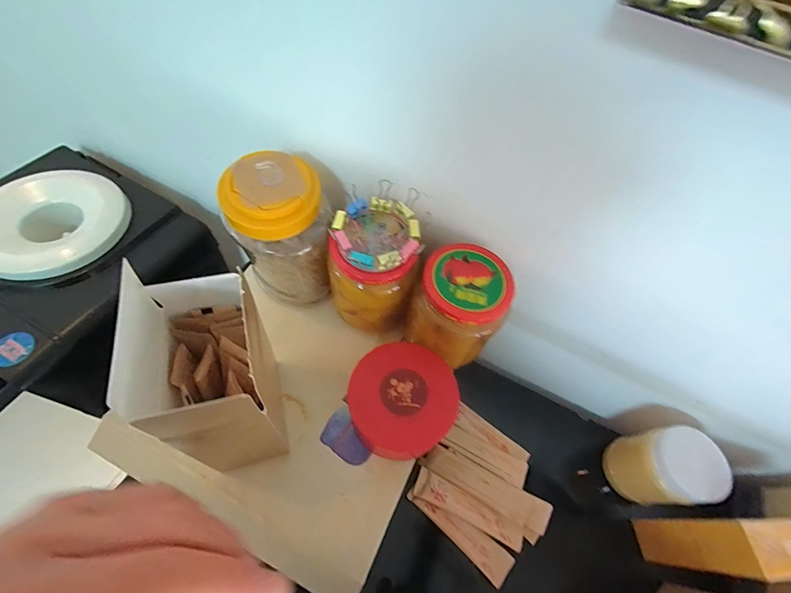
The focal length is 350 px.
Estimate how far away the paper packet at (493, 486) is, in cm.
40.4
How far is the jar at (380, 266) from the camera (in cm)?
36.4
